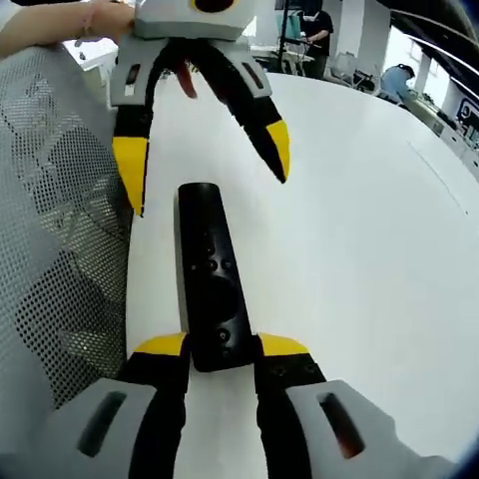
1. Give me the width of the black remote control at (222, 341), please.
About 3.7 cm across.
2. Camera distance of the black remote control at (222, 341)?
Close to 11.6 cm.
